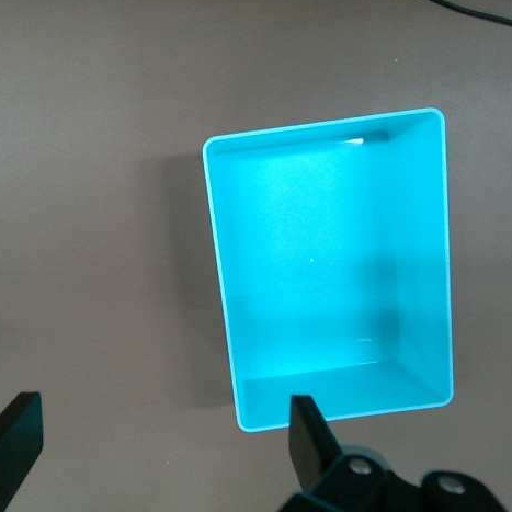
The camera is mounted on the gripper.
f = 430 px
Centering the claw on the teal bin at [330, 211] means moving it 17.6 centimetres right and 6.6 centimetres up.
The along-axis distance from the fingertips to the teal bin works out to 36.3 centimetres.
